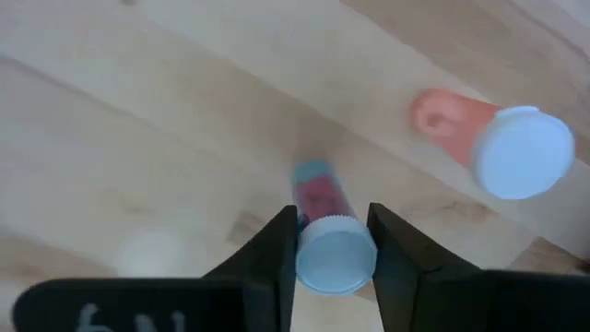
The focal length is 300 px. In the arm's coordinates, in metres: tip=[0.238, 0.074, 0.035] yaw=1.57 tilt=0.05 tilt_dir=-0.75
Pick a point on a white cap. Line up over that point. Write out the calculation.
White cap: at (523, 148)
Going straight down, the gripper lands at: (328, 217)
Offset right in the image ≈ 0.052 m
Offset up in the image ≈ 0.032 m
Image right, in the arm's axes = (cos(yaw), sin(yaw)) = (cos(1.57), sin(1.57)) = (0.001, 1.000)
Image up, in the arm's axes = (-sin(yaw), cos(yaw)) = (-1.000, 0.001)
Move = offset right × image right + offset up × image up = 0.052 × (0.001, 1.000) + 0.032 × (-1.000, 0.001) = (-0.032, 0.052) m
New position = tip + move = (0.238, 0.074) + (-0.032, 0.052) = (0.206, 0.126) m
Length of the move = √((-0.032)² + 0.052²) = 0.061 m
Lined up already (within 0.02 m)? 0.061 ≥ 0.02, so no
